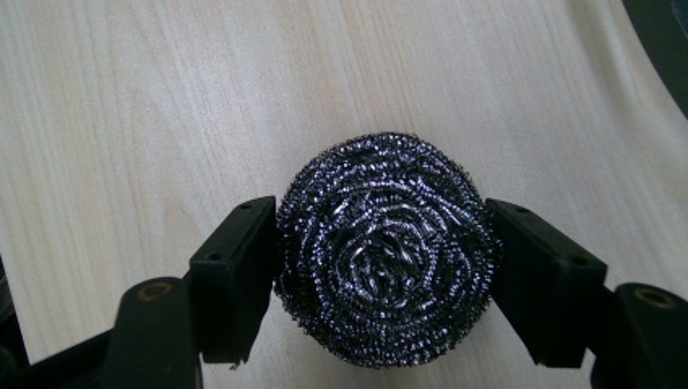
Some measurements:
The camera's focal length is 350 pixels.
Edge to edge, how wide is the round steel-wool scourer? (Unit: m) 0.053
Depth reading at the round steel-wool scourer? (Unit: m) 0.076
